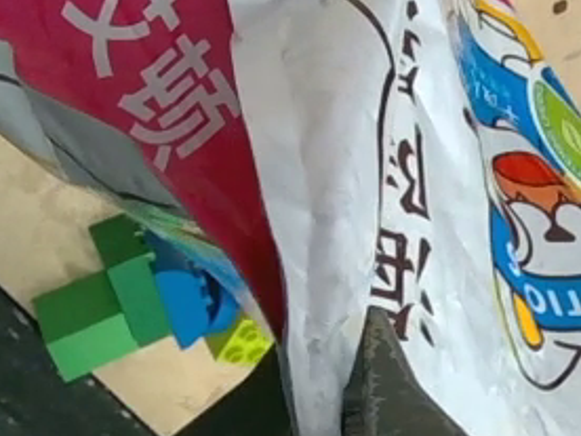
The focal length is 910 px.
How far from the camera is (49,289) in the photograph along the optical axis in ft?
1.531

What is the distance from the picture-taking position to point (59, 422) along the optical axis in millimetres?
531

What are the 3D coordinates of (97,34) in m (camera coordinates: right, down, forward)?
(-0.030, -0.029, 0.147)

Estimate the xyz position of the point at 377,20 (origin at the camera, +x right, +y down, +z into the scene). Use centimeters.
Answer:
(1.3, -2.9, 13.0)

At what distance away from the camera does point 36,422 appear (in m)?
0.522

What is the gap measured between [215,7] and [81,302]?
0.340 meters

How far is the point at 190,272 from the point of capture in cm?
45.9

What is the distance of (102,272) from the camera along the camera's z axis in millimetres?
470

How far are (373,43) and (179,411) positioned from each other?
0.481 metres

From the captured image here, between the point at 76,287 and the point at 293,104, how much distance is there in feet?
1.193

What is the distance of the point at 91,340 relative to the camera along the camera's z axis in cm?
45.7

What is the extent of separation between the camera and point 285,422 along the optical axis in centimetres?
9.8

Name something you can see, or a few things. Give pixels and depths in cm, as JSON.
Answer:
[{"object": "bag", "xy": [331, 20], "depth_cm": 13.0}]

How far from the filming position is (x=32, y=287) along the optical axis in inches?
18.18
